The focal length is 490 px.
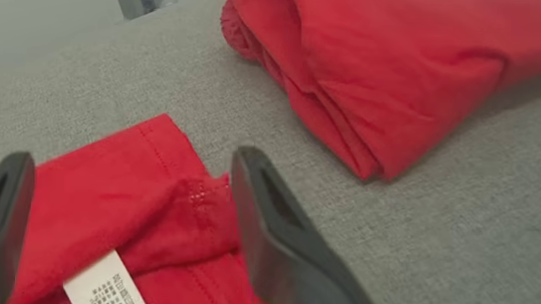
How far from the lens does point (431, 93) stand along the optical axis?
0.747 feet

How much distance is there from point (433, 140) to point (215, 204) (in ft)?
0.32

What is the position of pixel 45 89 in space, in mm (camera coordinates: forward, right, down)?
(333, -163, -46)

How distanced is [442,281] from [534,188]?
0.06m

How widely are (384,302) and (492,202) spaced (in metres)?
0.06

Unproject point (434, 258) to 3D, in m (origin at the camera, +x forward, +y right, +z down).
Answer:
(0.207, 0.058, 0.039)

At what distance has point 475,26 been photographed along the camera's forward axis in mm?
251

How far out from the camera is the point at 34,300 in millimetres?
190

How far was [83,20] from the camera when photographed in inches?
26.28

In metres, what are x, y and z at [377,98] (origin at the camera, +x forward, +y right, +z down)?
(0.224, 0.042, -0.023)

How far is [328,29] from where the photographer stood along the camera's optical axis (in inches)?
9.10

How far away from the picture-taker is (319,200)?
228 mm

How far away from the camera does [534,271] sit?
0.20m

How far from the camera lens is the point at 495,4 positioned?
275mm

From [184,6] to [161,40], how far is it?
70mm

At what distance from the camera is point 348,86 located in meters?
0.23

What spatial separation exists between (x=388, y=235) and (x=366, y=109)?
0.169 feet

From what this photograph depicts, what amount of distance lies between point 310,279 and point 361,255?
0.13m
